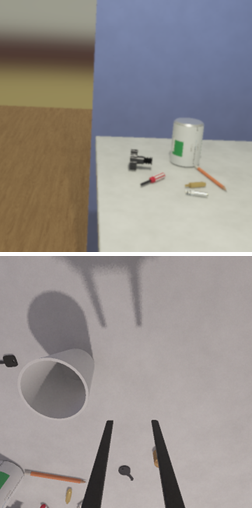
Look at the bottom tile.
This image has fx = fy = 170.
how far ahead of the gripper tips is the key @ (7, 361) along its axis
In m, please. It's 0.115 m.
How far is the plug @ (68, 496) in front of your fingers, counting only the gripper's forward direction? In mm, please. About 100 mm.
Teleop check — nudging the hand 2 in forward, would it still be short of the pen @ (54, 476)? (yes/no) Yes.
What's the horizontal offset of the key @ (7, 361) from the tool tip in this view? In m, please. 0.196 m left, approximately.
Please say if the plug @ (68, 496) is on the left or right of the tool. From what I can see, left.
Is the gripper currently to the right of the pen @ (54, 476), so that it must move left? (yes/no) Yes.
